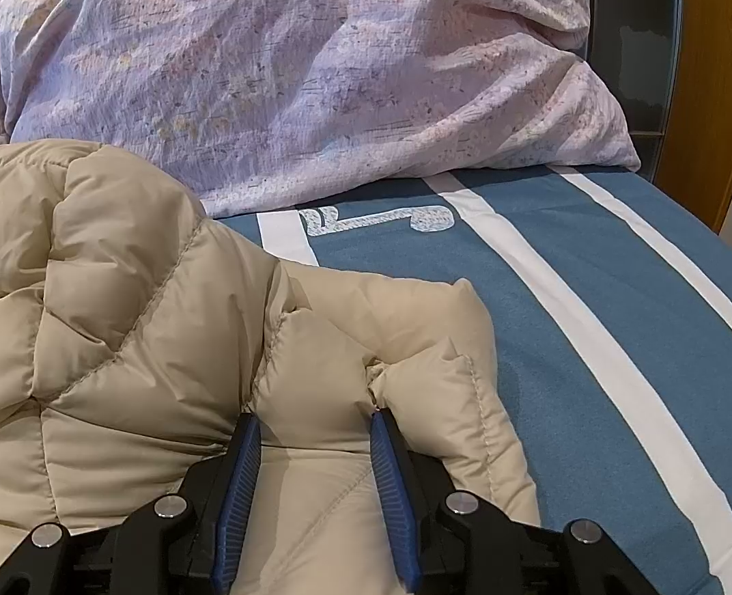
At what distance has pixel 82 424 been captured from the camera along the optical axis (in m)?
0.090

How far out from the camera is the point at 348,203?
0.944 ft

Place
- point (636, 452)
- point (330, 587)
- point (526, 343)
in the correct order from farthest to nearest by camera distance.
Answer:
point (526, 343)
point (636, 452)
point (330, 587)

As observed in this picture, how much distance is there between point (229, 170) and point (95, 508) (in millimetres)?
239

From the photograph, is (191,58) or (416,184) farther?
(416,184)

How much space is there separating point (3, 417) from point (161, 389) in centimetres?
5.1

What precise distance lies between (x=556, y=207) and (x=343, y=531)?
276 millimetres

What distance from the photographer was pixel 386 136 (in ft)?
0.911

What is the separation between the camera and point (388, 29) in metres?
0.231

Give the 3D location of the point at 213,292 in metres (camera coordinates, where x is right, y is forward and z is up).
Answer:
(-0.042, 0.113, 0.002)

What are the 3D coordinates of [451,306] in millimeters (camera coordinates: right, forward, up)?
(27, 130, -3)

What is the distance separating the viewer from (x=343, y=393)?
113mm

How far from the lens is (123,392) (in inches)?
3.68

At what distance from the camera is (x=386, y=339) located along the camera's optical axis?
12.6 cm

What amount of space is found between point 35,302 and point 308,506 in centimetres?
9.3

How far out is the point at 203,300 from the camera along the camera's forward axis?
0.361 ft

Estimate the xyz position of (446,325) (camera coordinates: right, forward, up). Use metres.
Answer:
(0.024, 0.126, -0.008)

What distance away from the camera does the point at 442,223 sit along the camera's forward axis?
0.267 metres

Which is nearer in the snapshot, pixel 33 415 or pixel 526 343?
pixel 33 415

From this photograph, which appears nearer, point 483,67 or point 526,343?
point 526,343

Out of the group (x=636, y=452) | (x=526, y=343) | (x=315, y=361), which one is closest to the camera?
(x=315, y=361)

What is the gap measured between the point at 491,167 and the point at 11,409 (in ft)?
1.119

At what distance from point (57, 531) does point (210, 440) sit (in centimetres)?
5.4
